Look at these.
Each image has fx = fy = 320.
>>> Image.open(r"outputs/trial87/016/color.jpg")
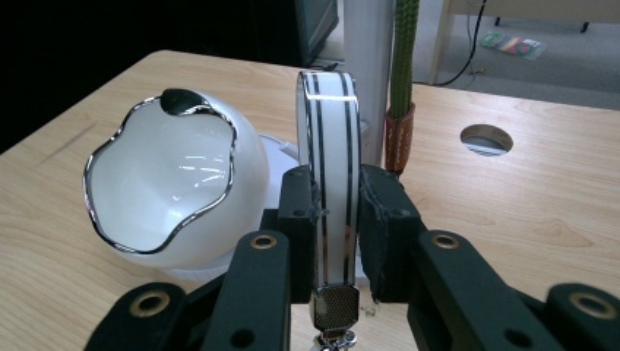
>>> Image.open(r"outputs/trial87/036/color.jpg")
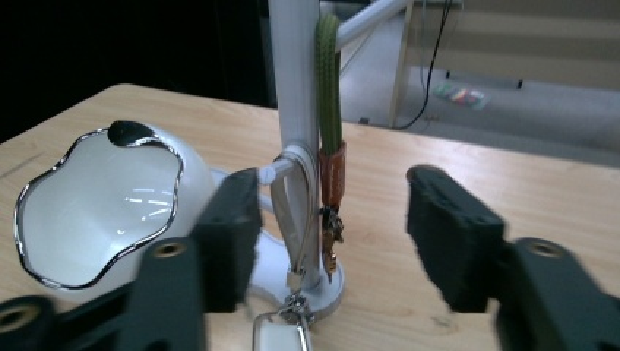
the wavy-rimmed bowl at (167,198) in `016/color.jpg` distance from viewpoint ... 28.4 centimetres
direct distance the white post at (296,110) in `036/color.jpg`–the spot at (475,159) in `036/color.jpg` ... 31.1 centimetres
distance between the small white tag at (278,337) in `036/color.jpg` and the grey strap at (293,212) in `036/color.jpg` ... 9.1 centimetres
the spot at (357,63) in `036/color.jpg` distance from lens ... 220.5 centimetres
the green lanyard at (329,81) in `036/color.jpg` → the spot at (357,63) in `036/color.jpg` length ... 222.5 centimetres
